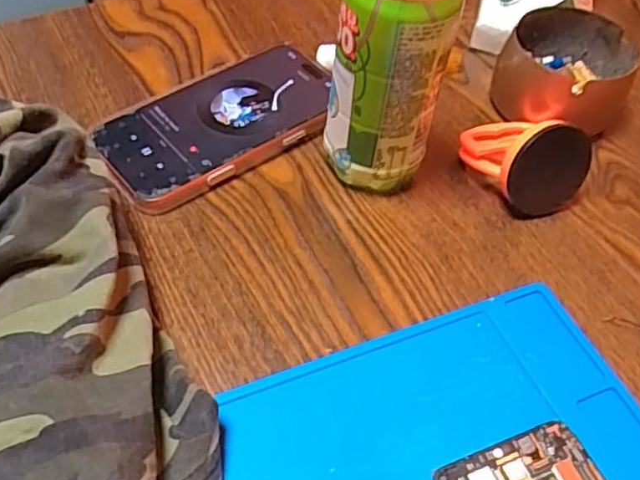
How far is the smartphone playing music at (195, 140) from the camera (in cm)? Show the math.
Opposite edges: (114, 176), (329, 76)
Physical span ~ 15.4 cm
Span in the image = sqrt((329 - 114)**2 + (176 - 76)**2) = 237 px
Focal length ~ 630 px
Distance = focal length * physical span / span in the image = 630 * 15.4 / 237 = 40.9 cm
